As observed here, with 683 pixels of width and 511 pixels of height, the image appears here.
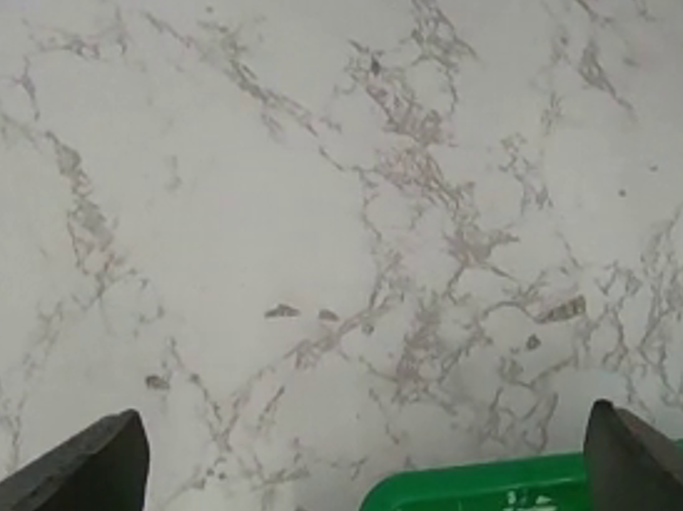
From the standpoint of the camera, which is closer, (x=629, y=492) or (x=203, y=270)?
(x=629, y=492)

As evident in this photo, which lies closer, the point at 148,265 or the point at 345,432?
the point at 345,432

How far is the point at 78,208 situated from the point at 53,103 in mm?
59

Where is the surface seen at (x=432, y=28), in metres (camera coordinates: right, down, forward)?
(0.047, -0.116, 0.508)

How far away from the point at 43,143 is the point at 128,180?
0.148 feet

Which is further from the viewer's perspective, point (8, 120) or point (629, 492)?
point (8, 120)

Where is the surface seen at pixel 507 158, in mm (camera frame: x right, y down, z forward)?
(80, -47, 476)

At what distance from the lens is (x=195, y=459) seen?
40.5cm

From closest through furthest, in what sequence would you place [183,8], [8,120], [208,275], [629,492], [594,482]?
[629,492], [594,482], [208,275], [8,120], [183,8]

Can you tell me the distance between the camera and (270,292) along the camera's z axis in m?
0.439

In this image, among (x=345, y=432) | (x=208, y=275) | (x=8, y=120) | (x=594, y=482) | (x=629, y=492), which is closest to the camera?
(x=629, y=492)

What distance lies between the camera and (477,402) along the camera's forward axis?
42.1cm

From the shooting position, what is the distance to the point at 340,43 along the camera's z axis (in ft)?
1.643

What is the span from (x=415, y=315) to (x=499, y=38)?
0.162 meters

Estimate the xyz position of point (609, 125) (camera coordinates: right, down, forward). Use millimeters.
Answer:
(133, -64, 487)

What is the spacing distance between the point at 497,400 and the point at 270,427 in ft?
0.325

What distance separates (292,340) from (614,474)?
0.304 m

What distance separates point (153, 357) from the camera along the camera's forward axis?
16.68 inches

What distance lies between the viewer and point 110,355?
0.423 metres

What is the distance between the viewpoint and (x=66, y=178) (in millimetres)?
460

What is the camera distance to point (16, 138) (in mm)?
468

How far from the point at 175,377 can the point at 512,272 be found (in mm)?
159

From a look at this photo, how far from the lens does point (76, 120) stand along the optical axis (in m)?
0.474
